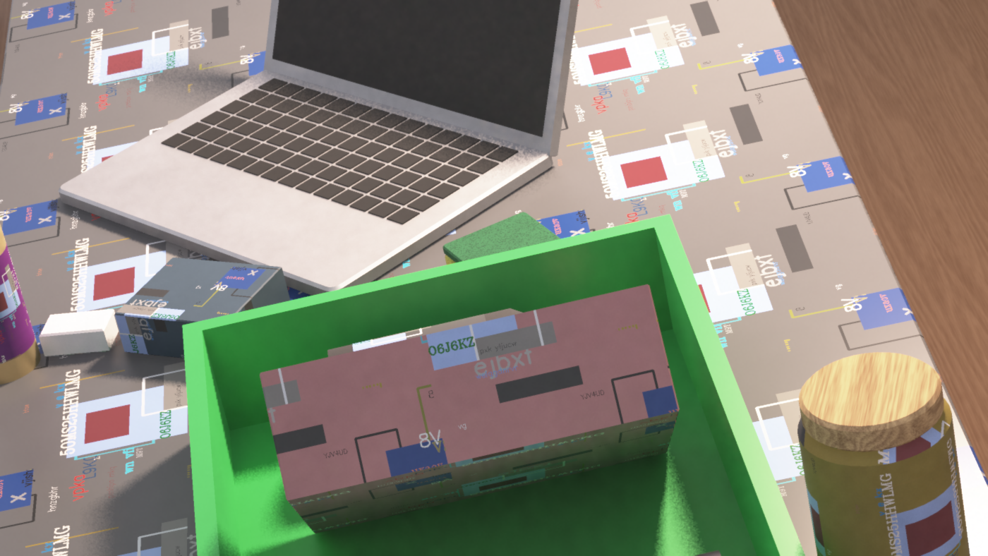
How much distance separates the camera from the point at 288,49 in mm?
2177

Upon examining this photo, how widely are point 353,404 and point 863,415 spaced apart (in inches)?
10.46

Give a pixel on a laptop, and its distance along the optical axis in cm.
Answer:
[352,137], 206.5 cm

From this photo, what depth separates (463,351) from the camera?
1.499 metres

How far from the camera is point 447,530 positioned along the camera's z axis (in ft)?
5.350

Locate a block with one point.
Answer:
(79, 333)

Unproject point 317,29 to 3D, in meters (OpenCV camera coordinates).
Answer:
(-0.130, -0.183, 2.152)

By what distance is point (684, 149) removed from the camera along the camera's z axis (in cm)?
198.3

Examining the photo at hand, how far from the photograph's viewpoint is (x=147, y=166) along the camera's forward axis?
208.9 centimetres

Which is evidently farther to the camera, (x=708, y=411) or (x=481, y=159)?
(x=481, y=159)

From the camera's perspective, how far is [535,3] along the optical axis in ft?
6.529

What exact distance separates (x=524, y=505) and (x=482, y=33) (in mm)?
492

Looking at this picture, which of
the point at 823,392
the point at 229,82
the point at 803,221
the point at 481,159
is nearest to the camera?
the point at 823,392

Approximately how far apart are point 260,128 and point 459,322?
17.88 inches

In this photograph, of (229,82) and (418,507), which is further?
(229,82)

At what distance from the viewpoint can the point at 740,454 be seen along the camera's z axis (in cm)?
151.6

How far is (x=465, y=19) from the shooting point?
2040 mm

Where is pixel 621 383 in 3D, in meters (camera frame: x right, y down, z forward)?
(0.065, 0.054, 1.494)

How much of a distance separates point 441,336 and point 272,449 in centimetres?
27.2
